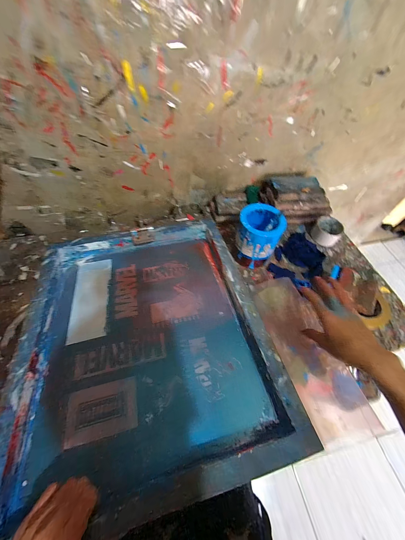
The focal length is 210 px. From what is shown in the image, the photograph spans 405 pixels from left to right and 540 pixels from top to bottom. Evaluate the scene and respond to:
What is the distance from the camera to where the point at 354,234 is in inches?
42.95

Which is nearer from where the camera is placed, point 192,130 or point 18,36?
point 18,36

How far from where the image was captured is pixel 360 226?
106.1cm

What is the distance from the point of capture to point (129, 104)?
1.521 feet

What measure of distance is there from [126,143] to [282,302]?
558mm

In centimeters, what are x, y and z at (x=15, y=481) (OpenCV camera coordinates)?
(-25.6, 29.1, 28.9)

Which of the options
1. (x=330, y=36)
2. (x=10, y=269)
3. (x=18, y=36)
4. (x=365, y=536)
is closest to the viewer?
(x=18, y=36)

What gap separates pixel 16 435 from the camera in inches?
12.23

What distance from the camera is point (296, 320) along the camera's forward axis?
50.4cm

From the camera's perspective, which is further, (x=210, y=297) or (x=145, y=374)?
(x=210, y=297)

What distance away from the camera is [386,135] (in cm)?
67.3

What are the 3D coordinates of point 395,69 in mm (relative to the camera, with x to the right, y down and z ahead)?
(474, -493, 518)

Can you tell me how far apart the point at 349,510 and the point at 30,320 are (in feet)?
4.177

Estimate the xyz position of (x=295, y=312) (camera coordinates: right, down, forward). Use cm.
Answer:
(22.7, 10.4, 51.4)

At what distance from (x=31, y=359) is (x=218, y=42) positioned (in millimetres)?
692

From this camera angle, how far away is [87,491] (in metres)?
0.249

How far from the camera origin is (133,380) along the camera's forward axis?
38.3 centimetres

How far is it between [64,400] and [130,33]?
2.158 feet

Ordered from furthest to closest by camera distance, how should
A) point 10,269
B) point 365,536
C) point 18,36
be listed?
point 365,536
point 10,269
point 18,36

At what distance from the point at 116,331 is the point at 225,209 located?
0.458 m

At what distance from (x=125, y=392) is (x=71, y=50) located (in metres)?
0.622

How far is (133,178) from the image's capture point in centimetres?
60.6
